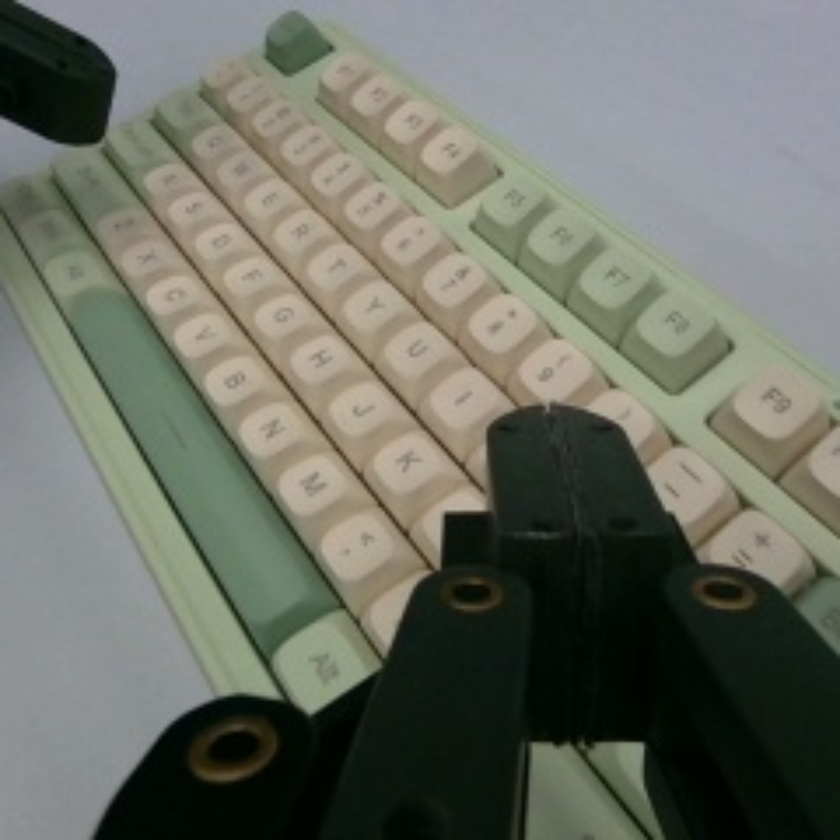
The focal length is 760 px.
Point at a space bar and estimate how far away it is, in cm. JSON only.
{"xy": [278, 593], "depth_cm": 15.3}
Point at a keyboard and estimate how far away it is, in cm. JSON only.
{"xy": [309, 278], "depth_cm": 20.1}
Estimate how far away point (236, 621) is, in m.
0.15
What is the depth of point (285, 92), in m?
0.26
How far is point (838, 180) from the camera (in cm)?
24.4
